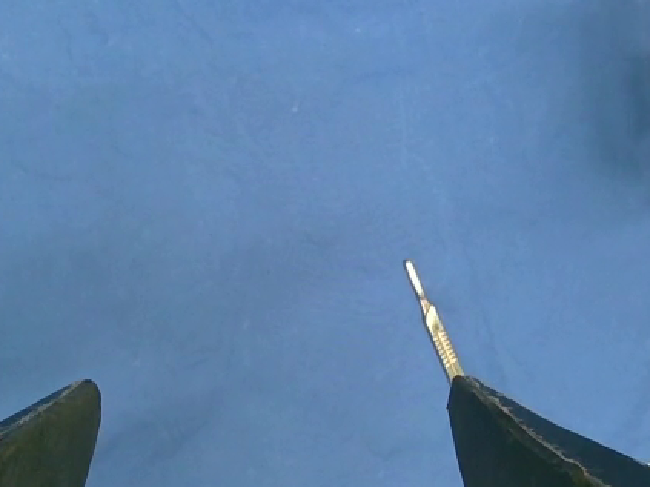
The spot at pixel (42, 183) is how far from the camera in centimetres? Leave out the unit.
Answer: 24.8
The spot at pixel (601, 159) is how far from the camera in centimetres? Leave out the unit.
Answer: 40.2
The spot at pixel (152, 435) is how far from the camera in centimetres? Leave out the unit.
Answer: 26.3
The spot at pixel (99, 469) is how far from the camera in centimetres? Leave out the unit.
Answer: 25.2
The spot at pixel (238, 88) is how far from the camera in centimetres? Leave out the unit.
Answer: 28.9
